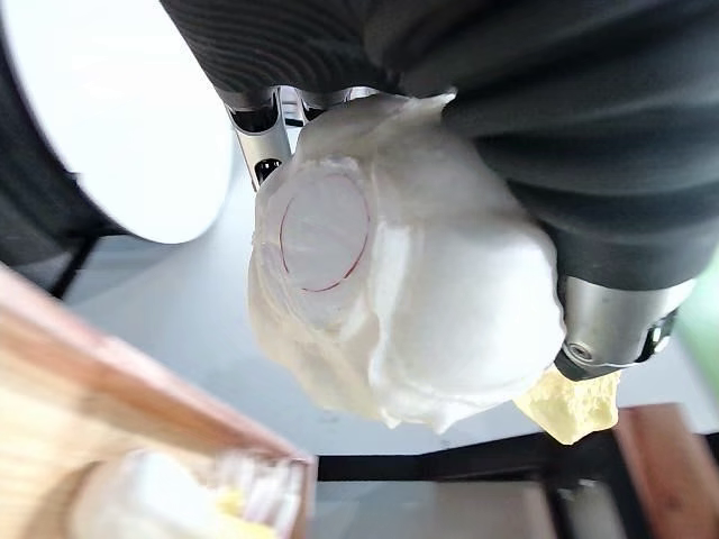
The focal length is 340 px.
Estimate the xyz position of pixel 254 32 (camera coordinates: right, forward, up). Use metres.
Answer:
(-0.025, 0.072, 0.053)

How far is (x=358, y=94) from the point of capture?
0.514ft

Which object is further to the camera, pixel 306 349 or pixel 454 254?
pixel 306 349

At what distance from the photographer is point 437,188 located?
0.08 metres

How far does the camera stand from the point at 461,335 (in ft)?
0.25

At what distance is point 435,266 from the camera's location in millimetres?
77

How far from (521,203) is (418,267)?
0.085 feet

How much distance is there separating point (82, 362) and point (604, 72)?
259mm

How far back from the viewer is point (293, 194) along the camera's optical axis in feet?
0.30

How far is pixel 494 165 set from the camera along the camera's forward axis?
0.07 metres

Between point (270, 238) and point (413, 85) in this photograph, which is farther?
point (270, 238)

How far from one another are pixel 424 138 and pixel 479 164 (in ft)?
0.05

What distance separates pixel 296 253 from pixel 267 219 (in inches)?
0.57

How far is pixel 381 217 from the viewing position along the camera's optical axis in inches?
3.09

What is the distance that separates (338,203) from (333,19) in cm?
3.6

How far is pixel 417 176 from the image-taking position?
0.08 m

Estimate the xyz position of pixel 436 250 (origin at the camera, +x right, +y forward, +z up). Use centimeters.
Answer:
(1.5, 7.7, 0.7)

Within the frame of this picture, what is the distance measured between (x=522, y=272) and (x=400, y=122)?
0.05 meters

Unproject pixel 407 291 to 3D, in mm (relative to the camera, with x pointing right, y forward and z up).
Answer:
(9, 81, -3)

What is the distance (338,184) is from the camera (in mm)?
84
